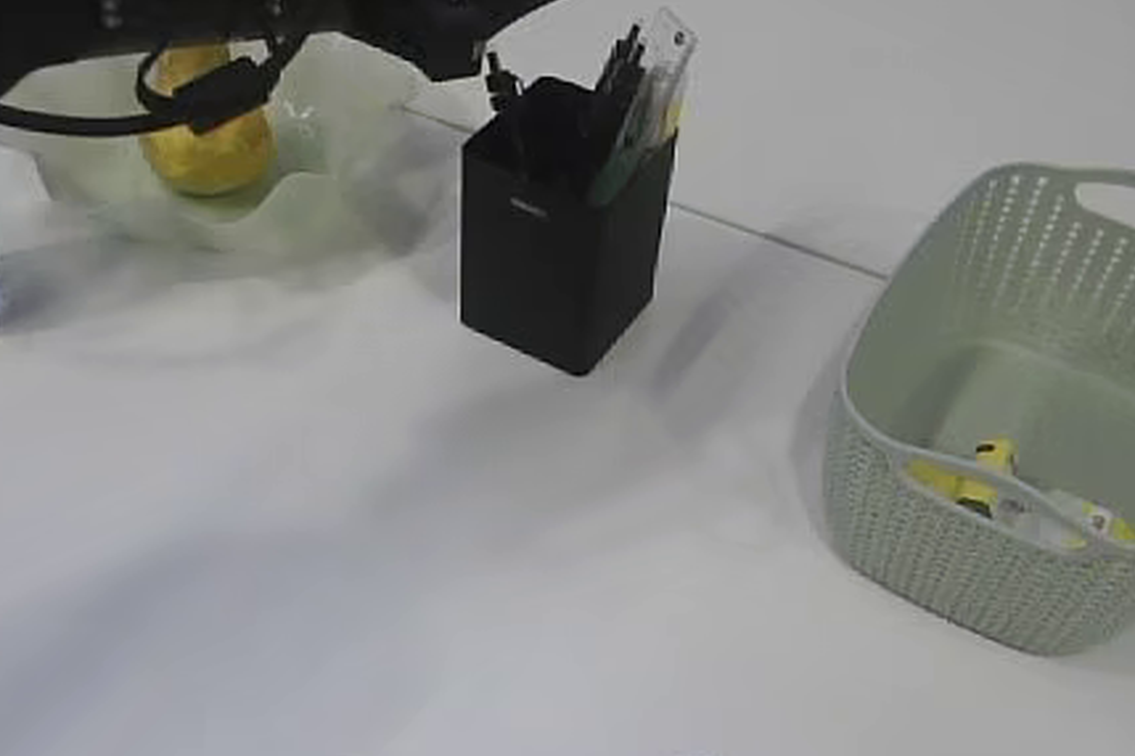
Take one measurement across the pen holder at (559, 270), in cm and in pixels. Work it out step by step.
Real span: about 12.4 cm
Opposite edges: (537, 355), (580, 89)
Span in pixels = sqrt((580 - 537)^2 + (355 - 89)^2) = 269 px
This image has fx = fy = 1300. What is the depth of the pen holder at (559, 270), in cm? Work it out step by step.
Distance from the camera = focal length * real span / span in pixels = 1300 * 12.4 / 269 = 59.9 cm
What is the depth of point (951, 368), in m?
0.63
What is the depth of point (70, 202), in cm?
66.4
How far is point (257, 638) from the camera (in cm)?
52.8
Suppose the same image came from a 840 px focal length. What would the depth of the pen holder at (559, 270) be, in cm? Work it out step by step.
Distance from the camera = focal length * real span / span in pixels = 840 * 12.4 / 269 = 38.7 cm
